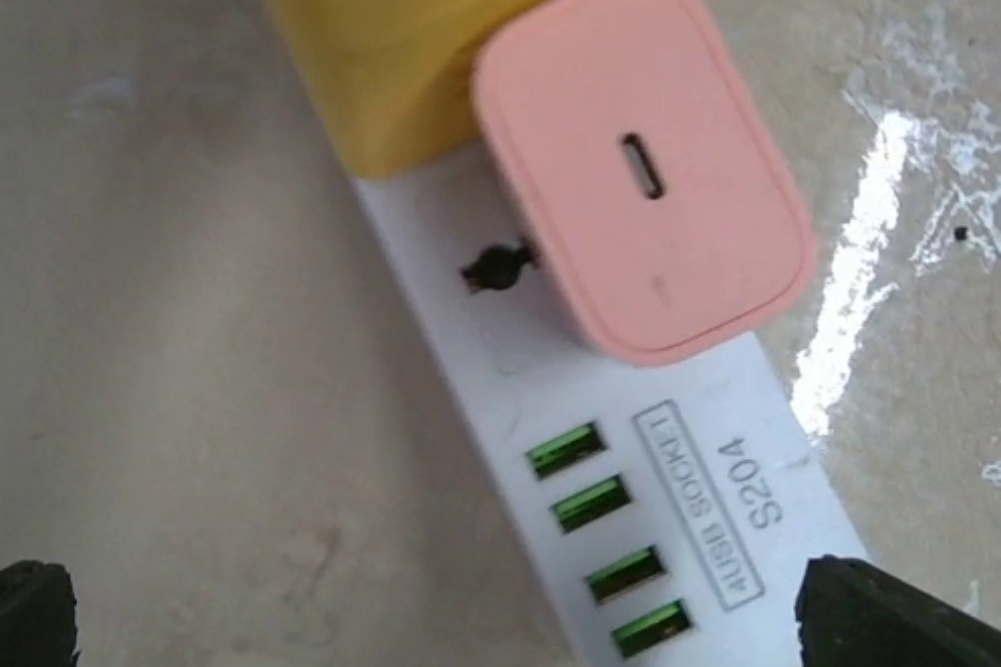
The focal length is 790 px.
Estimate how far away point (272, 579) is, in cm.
15.5
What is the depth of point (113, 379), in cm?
16.0
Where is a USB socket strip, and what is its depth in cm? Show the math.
Pixel: (667, 492)
Opposite edges: (489, 466), (756, 339)
Span in the image = √((756 - 489)² + (466 - 339)²) = 296 px
Physical span ≈ 4.9 cm
Depth = focal length · physical span / span in the image = 790 · 4.9 / 296 = 13.1 cm
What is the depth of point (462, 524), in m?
0.16
